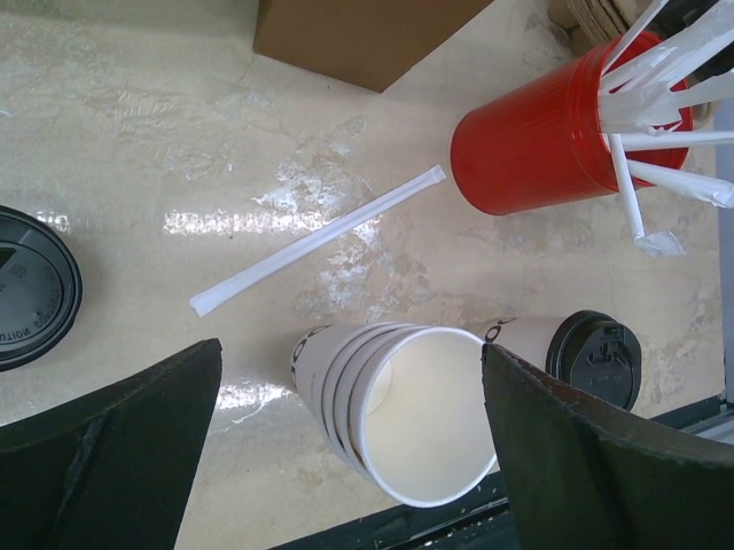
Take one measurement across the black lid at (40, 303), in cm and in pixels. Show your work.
Real size ≈ 7.6 cm
Edge pixels: (40, 222), (40, 354)
Size in the image = 354 - 222 = 132 px
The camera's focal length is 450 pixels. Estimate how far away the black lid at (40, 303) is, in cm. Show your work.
Depth = focal length × real size / size in the image = 450 × 7.6 / 132 = 25.9 cm
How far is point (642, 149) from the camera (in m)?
0.323
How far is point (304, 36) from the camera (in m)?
0.306
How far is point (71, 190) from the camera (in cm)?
28.7
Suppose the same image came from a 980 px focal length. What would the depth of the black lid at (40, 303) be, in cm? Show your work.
Depth = focal length × real size / size in the image = 980 × 7.6 / 132 = 56.4 cm
